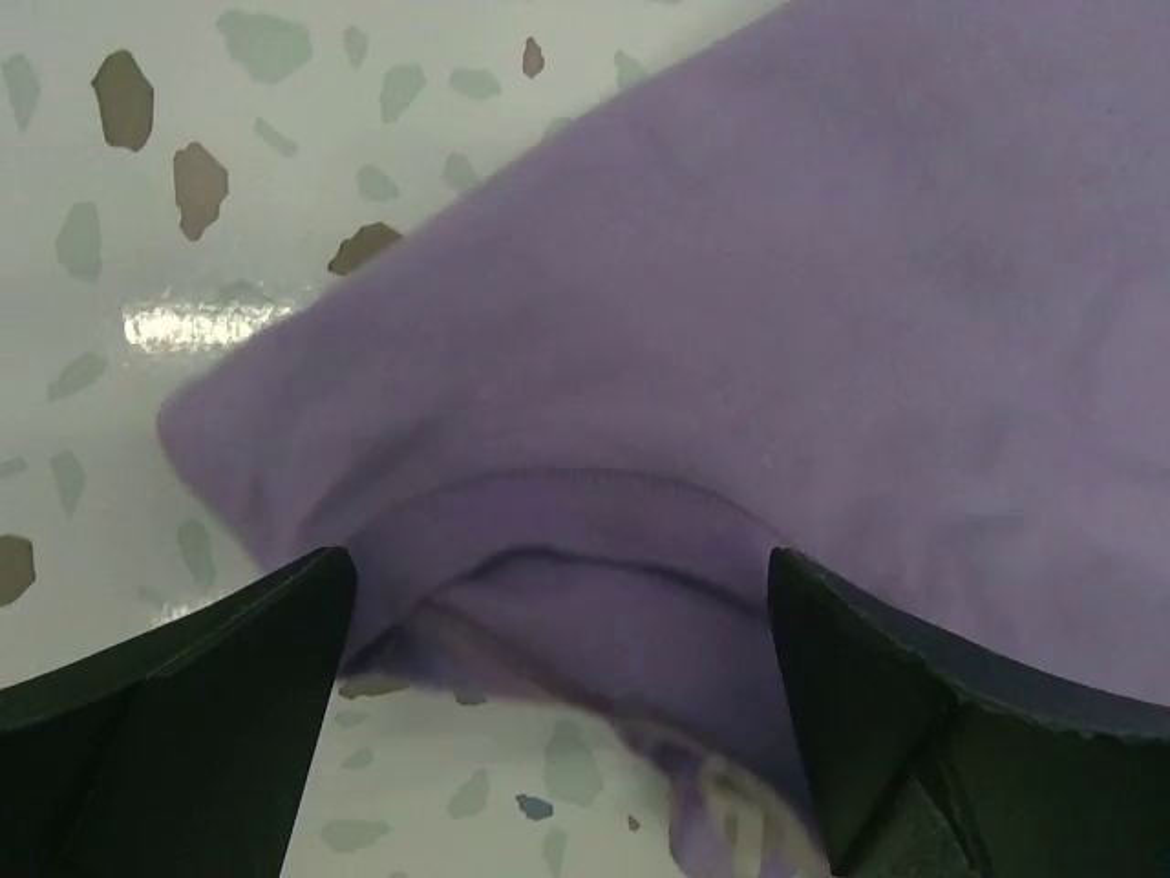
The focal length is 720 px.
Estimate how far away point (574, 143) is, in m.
0.167
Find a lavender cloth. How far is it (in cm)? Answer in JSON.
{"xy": [827, 297], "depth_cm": 18.2}
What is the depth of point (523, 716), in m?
0.191
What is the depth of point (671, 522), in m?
0.177
